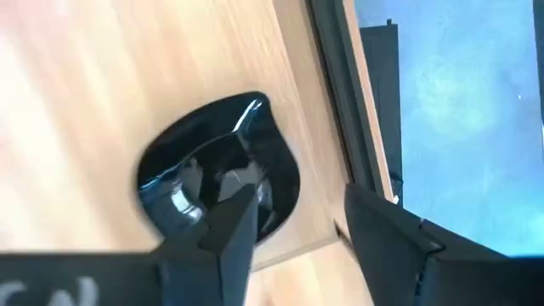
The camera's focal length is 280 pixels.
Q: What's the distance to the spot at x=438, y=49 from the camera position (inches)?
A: around 42.0 inches
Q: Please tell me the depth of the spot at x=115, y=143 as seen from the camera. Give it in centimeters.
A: around 18.6 centimeters
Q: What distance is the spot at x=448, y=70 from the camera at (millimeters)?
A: around 1088 millimeters
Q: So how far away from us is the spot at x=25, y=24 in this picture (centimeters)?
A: around 16.4 centimeters
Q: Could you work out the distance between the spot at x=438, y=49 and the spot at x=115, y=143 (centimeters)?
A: around 123.0 centimeters
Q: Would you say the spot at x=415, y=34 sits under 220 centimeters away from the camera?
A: yes
